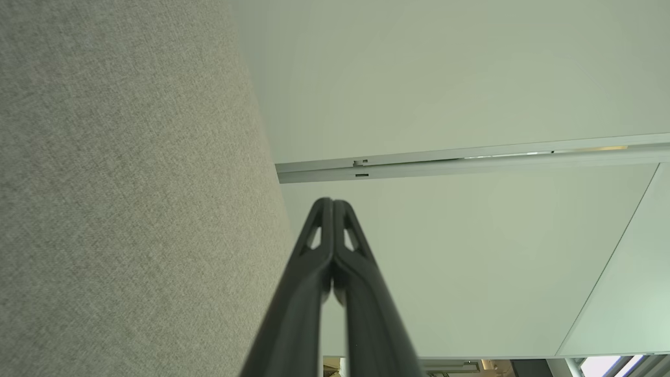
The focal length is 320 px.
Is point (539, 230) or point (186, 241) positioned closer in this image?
point (186, 241)

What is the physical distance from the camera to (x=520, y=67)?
1.855 feet

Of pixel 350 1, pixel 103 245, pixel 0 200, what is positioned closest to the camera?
pixel 0 200

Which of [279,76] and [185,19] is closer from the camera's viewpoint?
[185,19]

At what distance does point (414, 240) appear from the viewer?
34.53 inches

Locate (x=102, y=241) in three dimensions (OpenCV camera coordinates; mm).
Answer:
(-114, 26, 147)

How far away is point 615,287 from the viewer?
933mm

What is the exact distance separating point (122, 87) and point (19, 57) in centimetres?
5.2

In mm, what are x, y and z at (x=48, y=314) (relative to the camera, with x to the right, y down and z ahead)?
(-119, 52, 121)

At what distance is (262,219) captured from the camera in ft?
1.162

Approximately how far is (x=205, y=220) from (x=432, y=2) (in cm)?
49.1

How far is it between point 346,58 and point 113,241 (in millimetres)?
519

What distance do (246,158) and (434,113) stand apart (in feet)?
1.445

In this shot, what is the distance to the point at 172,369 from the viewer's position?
193 millimetres

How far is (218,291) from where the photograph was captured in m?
0.251

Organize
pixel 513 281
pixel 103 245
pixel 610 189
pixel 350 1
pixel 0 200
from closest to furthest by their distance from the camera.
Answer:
pixel 0 200 → pixel 103 245 → pixel 350 1 → pixel 610 189 → pixel 513 281

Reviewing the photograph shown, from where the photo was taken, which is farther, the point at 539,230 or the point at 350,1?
the point at 539,230

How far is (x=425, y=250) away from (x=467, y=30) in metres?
0.569

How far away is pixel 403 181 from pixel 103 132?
0.673 metres

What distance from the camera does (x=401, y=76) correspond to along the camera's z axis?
0.594 meters

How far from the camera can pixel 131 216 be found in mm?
166

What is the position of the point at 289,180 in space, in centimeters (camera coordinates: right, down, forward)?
(-11.6, -2.0, 79.1)

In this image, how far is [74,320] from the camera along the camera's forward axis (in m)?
0.132
